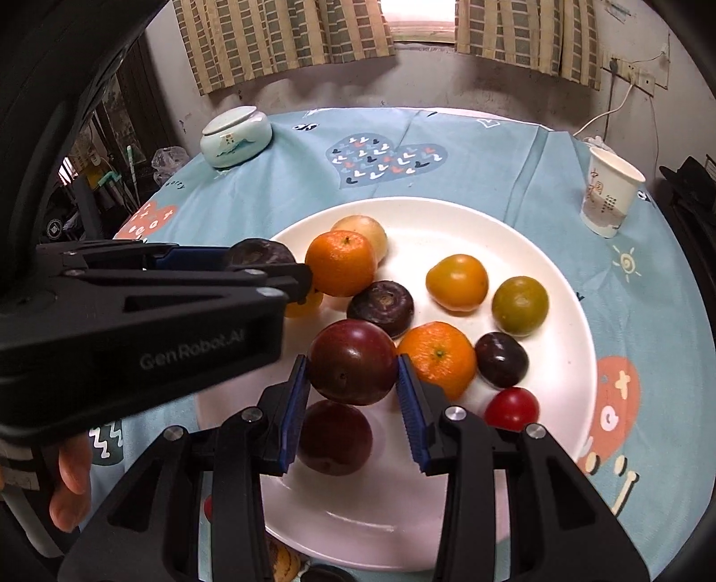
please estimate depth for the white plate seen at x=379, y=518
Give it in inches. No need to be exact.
The white plate seen at x=379, y=518 sits about 4 in away.
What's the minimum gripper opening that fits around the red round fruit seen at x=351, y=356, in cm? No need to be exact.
Approximately 4 cm.
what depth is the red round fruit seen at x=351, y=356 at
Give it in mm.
Depth: 103 mm.
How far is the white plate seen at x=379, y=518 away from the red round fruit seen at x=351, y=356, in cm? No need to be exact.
Straight line: 10 cm.
